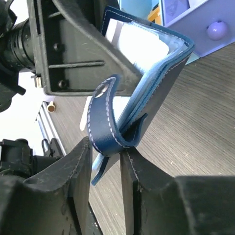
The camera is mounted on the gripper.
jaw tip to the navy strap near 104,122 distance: 4 centimeters
